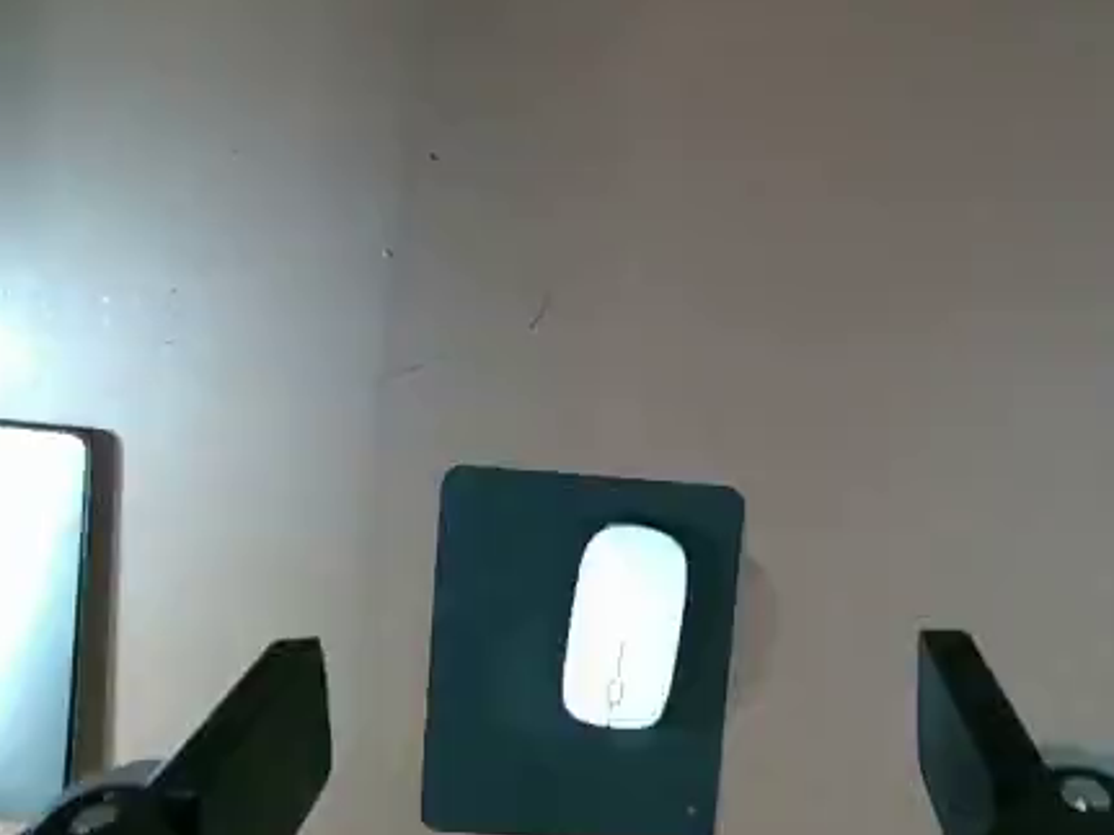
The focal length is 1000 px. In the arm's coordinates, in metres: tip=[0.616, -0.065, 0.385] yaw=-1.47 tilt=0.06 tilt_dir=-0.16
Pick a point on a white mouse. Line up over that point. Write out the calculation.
White mouse: at (634, 567)
Where the gripper would land: (662, 348)
Error right in the picture ≈ -0.014 m
Error up in the picture ≈ -0.111 m
Picture right, in the arm's axes = (cos(yaw), sin(yaw)) = (cos(-1.47), sin(-1.47)) = (0.101, -0.995)
Picture up, in the arm's axes = (-sin(yaw), cos(yaw)) = (0.995, 0.101)
Move = error right · picture right + error up · picture up = -0.014 · (0.101, -0.995) + (-0.111) · (0.995, 0.101) = (-0.112, 0.003) m
Target = tip + move = (0.616, -0.065) + (-0.112, 0.003) = (0.504, -0.062) m
Distance to move = √((-0.112)² + 0.003²) = 0.112 m
Lined up to begin with (within 0.02 m)? 0.112 ≥ 0.02, so no
